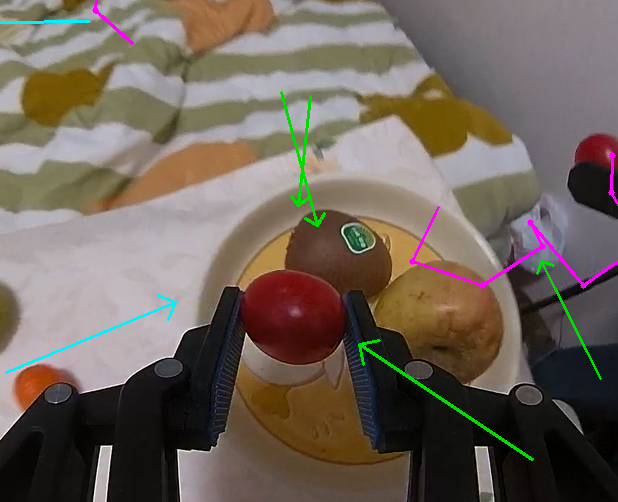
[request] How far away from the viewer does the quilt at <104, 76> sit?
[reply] About 50.3 cm.
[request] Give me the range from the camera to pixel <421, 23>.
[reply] About 84.0 cm.
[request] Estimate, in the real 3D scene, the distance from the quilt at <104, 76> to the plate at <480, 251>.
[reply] About 60.3 cm.
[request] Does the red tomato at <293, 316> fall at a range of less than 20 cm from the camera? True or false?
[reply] True.
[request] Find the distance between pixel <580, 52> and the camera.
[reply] About 46.4 cm.
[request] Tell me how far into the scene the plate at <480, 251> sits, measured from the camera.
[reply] About 23.3 cm.
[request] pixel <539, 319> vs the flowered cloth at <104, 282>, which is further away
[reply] Pixel <539, 319>.
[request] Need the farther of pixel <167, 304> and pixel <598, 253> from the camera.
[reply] Pixel <598, 253>.
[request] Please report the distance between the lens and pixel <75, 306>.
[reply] About 20.4 cm.
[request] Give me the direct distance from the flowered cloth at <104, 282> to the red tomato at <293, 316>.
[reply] About 17.0 cm.
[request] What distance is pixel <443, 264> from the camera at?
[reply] About 18.5 cm.
